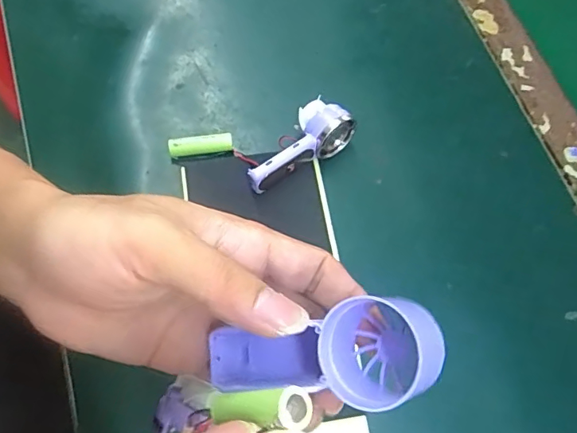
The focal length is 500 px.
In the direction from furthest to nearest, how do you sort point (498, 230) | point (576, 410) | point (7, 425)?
1. point (498, 230)
2. point (576, 410)
3. point (7, 425)

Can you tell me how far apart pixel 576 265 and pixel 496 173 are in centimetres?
9.1

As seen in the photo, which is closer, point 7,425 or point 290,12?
point 7,425

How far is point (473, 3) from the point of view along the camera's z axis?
18.88 inches

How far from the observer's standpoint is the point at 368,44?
46.4 centimetres

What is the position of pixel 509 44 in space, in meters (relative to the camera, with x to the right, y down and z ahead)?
(0.202, -0.157, 0.462)

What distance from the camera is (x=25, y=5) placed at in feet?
1.463

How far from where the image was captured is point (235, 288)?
0.185m

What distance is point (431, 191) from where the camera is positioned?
0.401 m

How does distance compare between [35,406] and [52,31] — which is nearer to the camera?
[35,406]

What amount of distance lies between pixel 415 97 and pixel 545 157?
11.7 cm

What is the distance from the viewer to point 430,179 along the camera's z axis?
405 millimetres

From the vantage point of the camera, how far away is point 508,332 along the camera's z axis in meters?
0.361

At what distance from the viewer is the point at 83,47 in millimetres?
434

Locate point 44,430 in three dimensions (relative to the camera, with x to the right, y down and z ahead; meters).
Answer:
(-0.157, 0.137, 0.314)

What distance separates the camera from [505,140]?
422mm

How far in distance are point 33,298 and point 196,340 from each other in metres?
0.073

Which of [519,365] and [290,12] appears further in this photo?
[290,12]

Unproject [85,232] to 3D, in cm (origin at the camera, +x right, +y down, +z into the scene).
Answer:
(-7.4, 0.6, 17.9)

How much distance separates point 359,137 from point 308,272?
0.228m

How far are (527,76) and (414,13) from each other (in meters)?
0.118

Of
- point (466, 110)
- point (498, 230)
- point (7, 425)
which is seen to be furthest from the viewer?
point (466, 110)

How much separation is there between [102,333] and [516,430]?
0.280 m
